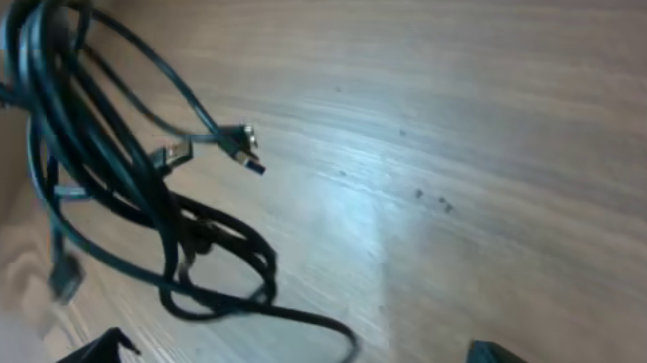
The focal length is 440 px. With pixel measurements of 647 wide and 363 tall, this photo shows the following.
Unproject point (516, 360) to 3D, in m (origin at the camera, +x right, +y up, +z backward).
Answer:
(0.037, -0.034, -0.082)

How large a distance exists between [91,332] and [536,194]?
515mm

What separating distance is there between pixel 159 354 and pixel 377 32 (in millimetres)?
395

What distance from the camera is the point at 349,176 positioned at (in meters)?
0.39

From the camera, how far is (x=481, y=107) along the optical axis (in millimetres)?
343

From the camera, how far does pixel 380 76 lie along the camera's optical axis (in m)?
0.41

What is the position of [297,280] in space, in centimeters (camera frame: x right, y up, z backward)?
(-2.3, -8.8, -37.8)

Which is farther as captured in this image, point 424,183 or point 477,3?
point 477,3

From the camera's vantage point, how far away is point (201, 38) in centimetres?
59.8

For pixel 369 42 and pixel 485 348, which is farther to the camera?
pixel 369 42

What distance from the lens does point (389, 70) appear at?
403mm

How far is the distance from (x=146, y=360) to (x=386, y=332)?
0.28 metres

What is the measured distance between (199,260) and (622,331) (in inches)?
14.27

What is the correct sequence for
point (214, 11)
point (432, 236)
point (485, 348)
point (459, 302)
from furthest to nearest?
point (214, 11) > point (432, 236) > point (459, 302) > point (485, 348)

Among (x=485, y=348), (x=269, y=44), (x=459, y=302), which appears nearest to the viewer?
(x=485, y=348)

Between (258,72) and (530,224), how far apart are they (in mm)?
337

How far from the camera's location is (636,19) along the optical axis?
1.001 ft

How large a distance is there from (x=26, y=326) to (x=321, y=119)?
1.800ft

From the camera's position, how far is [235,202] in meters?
0.45

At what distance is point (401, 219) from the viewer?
345 millimetres

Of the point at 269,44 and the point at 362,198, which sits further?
the point at 269,44

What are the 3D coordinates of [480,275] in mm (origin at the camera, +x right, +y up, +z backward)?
(107, -65, -300)

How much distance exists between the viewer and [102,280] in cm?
53.7
